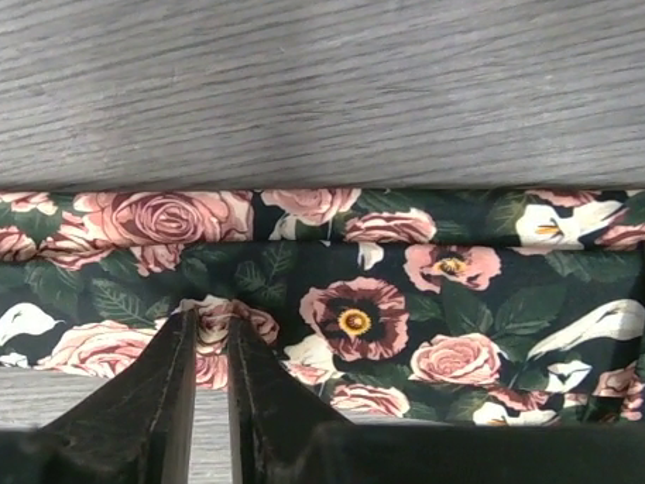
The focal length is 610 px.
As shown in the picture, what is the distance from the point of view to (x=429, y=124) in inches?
4.95

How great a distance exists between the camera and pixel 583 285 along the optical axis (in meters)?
0.131

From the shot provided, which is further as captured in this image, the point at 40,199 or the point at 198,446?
the point at 198,446

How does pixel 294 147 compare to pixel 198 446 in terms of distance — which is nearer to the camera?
pixel 294 147

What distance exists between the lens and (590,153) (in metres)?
0.128

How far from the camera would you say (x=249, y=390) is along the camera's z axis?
97mm

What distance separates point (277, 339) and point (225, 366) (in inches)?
0.71

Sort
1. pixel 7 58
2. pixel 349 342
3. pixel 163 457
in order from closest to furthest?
pixel 163 457 → pixel 7 58 → pixel 349 342

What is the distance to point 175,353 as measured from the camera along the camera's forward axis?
11.3cm

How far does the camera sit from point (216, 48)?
0.388 ft

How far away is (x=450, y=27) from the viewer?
116mm

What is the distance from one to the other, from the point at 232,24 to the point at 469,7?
0.043 metres

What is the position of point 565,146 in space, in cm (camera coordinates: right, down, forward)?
(4.6, -1.8, 12.7)

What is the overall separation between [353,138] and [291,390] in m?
0.055

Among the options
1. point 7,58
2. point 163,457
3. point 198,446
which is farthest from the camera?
point 198,446

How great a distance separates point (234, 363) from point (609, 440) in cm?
8.6

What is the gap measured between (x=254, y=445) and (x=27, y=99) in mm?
92

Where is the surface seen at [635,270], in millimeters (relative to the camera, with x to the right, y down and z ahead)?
(60, 6, 130)

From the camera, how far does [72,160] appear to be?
13.0 centimetres

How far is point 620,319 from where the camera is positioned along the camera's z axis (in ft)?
0.436

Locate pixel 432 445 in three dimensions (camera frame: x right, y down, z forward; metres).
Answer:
(0.006, 0.011, 0.035)

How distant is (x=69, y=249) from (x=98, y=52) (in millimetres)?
46
